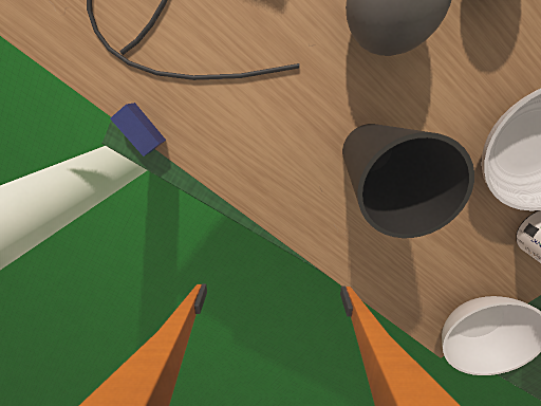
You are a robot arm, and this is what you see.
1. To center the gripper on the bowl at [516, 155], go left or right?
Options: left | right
right
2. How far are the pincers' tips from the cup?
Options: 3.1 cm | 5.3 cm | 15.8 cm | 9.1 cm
15.8 cm
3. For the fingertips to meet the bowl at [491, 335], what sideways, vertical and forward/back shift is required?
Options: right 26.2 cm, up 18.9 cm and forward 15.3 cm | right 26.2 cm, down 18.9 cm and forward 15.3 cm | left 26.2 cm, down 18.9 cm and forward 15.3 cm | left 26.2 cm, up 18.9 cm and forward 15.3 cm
right 26.2 cm, down 18.9 cm and forward 15.3 cm
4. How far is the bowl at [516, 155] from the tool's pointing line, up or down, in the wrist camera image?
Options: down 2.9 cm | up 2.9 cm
up 2.9 cm
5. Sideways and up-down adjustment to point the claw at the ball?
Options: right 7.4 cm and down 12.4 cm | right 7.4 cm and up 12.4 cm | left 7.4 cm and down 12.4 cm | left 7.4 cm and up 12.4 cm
right 7.4 cm and up 12.4 cm
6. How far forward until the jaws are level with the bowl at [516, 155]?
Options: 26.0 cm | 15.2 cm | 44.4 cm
15.2 cm
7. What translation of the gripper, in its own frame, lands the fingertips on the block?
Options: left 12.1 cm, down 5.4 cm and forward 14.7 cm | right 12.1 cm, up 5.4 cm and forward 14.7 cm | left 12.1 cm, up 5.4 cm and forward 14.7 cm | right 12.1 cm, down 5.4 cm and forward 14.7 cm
left 12.1 cm, up 5.4 cm and forward 14.7 cm
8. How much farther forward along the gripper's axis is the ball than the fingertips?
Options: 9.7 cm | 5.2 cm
9.7 cm
